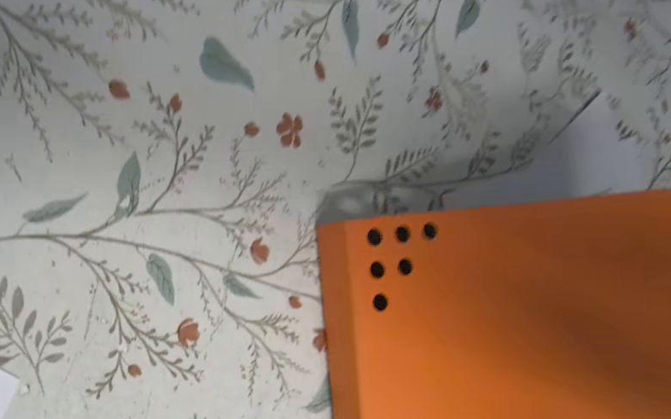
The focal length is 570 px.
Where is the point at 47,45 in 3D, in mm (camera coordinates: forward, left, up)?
(220, 116, 64)

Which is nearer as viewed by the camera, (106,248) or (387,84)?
(106,248)

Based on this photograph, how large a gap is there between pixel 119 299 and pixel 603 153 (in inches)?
14.99

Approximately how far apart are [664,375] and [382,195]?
15.9 centimetres

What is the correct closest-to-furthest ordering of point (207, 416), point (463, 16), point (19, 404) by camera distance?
point (19, 404)
point (207, 416)
point (463, 16)

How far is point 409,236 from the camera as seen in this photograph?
294 millimetres

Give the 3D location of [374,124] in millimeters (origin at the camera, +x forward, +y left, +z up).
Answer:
(342, -17, 42)

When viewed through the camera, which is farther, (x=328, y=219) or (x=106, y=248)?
(x=328, y=219)

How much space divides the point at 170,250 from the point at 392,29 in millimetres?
183

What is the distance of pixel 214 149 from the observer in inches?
10.60

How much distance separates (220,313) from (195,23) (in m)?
0.126

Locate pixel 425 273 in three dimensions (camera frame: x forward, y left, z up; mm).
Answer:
(294, -38, -29)

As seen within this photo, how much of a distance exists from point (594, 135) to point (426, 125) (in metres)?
0.168

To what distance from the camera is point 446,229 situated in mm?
300

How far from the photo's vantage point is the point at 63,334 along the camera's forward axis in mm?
209

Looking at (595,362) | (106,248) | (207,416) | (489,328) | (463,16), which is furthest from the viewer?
(463,16)

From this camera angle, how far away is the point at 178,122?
258 millimetres

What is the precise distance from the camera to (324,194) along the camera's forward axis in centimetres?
31.2

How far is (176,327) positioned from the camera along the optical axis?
24.4cm

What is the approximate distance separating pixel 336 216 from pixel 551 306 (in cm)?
10.8

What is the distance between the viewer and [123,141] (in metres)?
0.238

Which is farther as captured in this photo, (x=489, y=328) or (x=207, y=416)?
(x=489, y=328)

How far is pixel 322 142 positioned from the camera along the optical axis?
0.314 m
